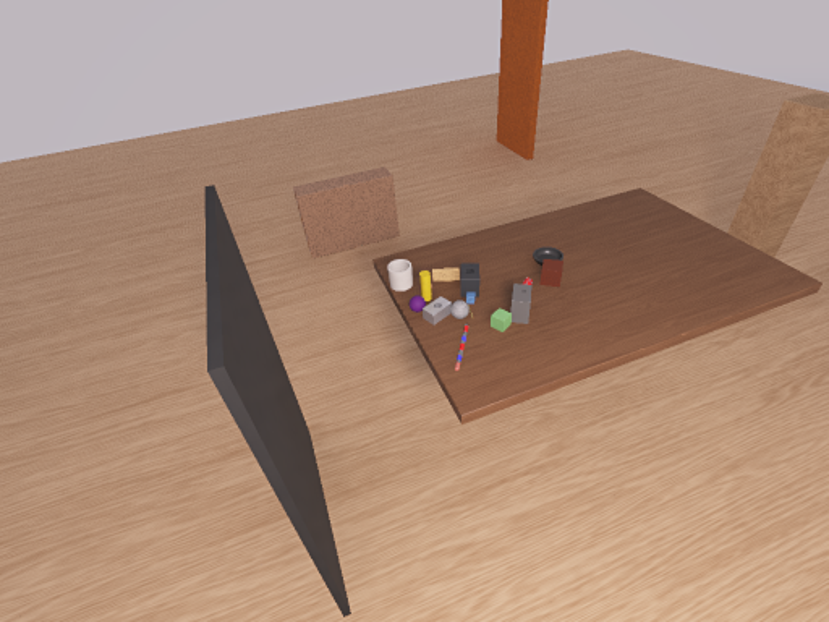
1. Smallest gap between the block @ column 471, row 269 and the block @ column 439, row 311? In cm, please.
5.6
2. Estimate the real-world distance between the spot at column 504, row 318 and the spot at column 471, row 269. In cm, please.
17.1
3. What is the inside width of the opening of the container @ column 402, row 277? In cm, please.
5.1
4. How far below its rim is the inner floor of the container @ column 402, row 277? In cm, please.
5.3
